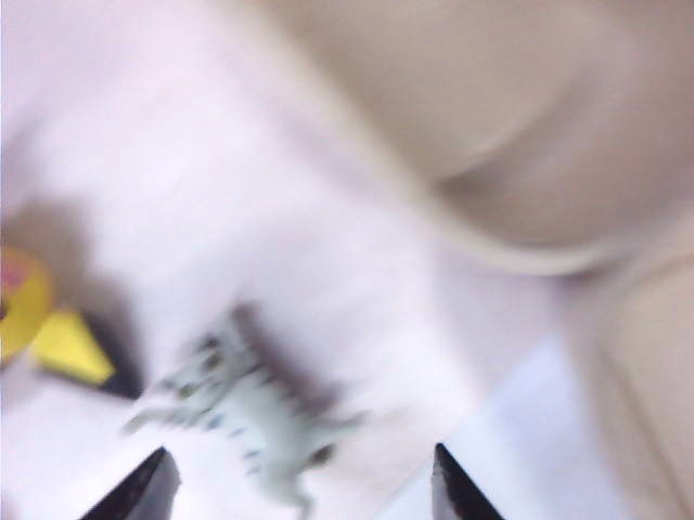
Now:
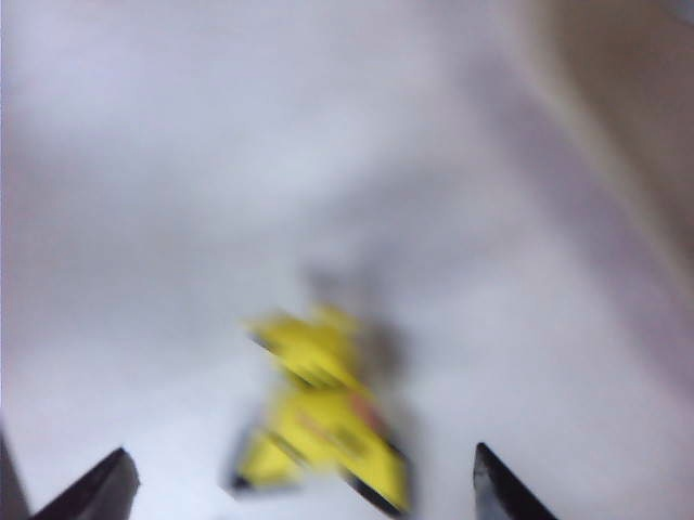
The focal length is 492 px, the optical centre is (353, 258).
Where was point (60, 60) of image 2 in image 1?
out of view
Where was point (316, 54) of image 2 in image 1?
out of view
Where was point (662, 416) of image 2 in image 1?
[377, 228]
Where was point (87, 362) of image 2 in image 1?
out of view
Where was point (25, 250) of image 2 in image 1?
out of view
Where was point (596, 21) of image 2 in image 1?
out of view
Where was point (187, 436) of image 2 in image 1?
out of view
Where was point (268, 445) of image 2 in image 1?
out of view
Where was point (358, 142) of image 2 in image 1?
out of view
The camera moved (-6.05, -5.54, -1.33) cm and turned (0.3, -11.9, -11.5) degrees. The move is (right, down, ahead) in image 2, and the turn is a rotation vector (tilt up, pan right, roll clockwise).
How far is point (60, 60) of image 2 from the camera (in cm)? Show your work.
Match in image 1: out of view, so can't triangulate
Estimated depth ≈ 18.6 cm
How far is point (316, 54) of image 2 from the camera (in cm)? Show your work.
Match in image 1: out of view, so can't triangulate
Estimated depth ≈ 17.4 cm
